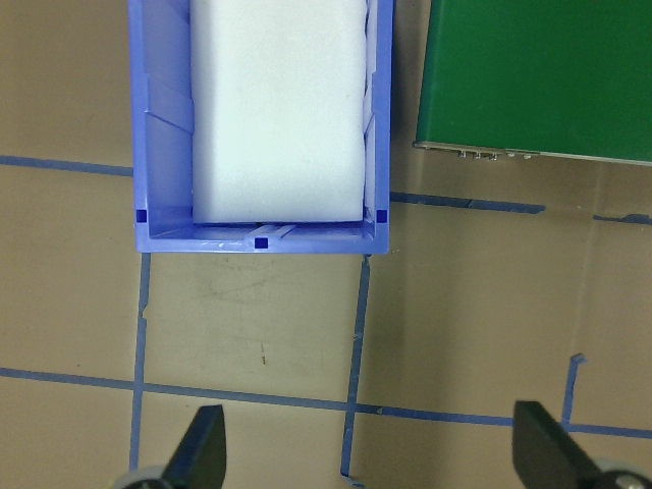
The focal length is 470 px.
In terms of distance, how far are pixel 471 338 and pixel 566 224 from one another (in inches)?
6.23

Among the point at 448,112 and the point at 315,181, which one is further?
the point at 315,181

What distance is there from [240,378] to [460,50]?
404mm

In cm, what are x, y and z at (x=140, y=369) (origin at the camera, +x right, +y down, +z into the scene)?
(-21.5, 14.1, 53.3)

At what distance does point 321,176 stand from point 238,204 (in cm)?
8.7

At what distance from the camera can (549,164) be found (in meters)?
0.492

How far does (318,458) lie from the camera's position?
54.0 cm

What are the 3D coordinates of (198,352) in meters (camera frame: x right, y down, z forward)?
(-0.148, 0.121, 0.529)

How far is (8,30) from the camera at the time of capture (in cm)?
49.1

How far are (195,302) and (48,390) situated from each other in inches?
8.02

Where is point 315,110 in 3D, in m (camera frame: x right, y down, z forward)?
(-0.015, -0.132, 0.463)

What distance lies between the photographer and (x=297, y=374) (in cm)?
52.8

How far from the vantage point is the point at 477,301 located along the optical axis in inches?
20.16

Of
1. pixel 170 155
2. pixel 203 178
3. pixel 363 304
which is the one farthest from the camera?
pixel 363 304

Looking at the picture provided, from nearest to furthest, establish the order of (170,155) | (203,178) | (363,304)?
(170,155), (203,178), (363,304)

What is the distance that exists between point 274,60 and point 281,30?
1.16 inches

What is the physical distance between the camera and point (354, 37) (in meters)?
0.454

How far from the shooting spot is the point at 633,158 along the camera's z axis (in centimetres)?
42.1

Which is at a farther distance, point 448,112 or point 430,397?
point 430,397

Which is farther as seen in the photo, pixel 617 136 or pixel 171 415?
pixel 171 415

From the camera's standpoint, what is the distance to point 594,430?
0.527 meters

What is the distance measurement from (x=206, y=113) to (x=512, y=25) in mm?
293

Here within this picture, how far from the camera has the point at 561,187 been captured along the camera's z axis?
49.4 centimetres
